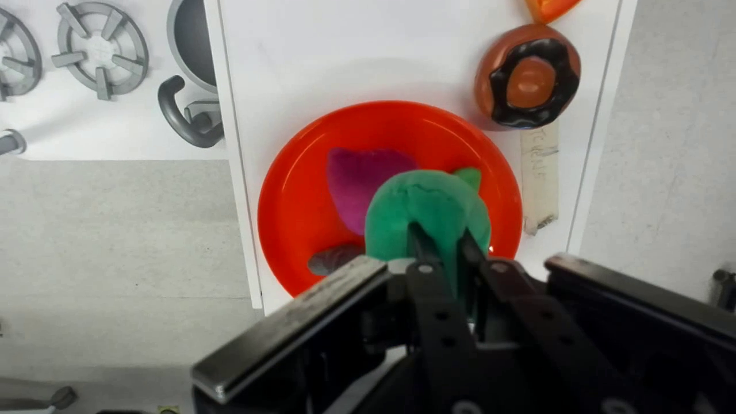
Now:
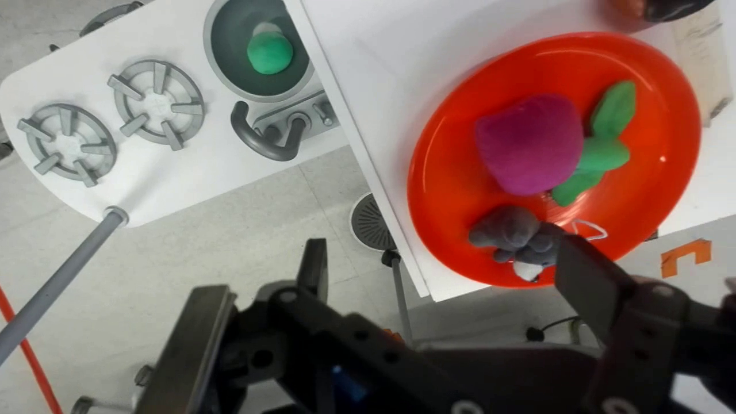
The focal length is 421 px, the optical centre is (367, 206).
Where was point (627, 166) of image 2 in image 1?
hidden
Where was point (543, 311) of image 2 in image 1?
hidden
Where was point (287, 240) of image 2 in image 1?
[195, 238]
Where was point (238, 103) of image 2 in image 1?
[174, 77]
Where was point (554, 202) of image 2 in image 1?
hidden
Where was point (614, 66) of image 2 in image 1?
[467, 151]
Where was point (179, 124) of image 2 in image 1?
[115, 76]
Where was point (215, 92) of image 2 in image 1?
[162, 61]
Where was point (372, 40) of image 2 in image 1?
[269, 47]
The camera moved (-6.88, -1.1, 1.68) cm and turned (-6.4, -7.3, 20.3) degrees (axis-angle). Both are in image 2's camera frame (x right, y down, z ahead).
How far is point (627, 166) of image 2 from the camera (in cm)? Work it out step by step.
Match in image 1: hidden, so can't triangulate
Estimated depth ≈ 29.2 cm
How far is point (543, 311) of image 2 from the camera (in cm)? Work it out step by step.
Match in image 1: hidden, so can't triangulate
Estimated depth ≈ 146.8 cm
